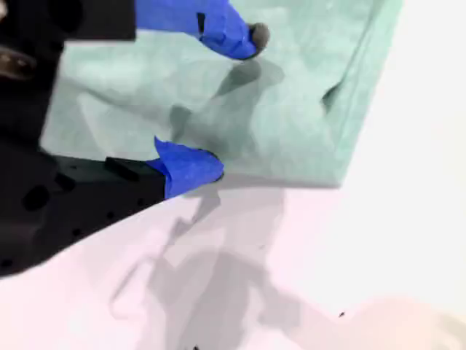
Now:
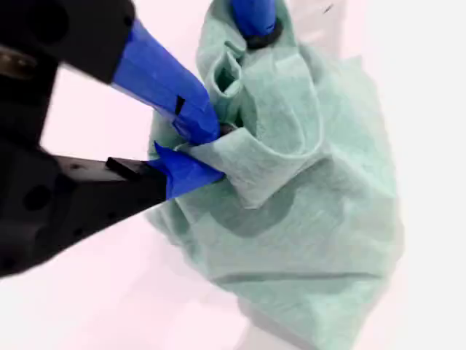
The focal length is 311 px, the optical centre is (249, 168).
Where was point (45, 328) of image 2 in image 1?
out of view
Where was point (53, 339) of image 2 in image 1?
out of view
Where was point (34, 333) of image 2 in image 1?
out of view
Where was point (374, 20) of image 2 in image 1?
out of view
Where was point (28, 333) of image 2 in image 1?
out of view
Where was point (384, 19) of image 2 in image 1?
out of view
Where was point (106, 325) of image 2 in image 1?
out of view
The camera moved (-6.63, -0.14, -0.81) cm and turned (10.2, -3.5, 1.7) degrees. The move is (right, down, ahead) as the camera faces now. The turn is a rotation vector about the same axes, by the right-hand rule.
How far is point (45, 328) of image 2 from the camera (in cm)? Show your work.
Match in image 1: out of view, so can't triangulate
Estimated depth ≈ 30.1 cm
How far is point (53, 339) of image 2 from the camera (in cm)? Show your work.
Match in image 1: out of view, so can't triangulate
Estimated depth ≈ 28.8 cm
